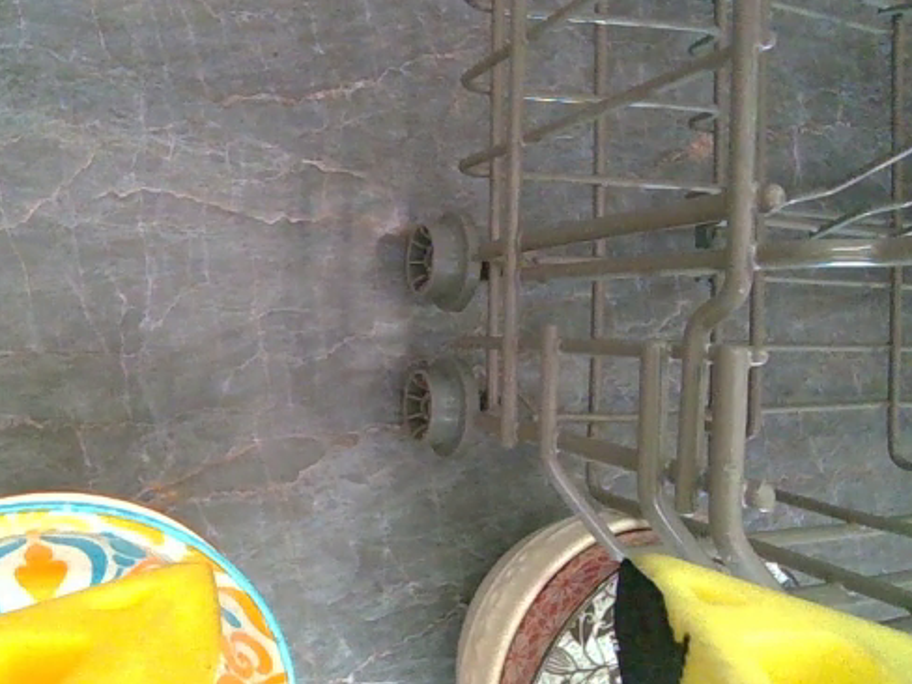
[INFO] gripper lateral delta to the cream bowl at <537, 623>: 3.6 cm right.
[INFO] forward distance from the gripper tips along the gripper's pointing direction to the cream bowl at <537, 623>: 8.7 cm.
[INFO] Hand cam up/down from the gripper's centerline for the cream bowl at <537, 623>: Down.
